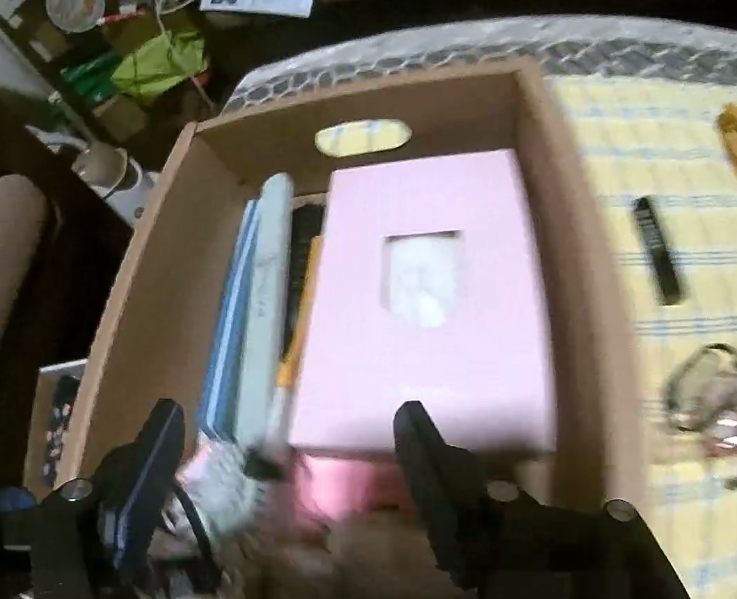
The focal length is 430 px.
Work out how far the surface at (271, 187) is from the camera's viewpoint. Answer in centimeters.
26.7cm
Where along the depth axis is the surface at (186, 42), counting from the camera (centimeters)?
93.8cm
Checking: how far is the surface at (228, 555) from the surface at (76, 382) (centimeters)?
55.7cm
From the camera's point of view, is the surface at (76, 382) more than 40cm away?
Yes
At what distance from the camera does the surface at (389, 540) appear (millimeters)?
152mm
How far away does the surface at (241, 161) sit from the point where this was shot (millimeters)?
282mm
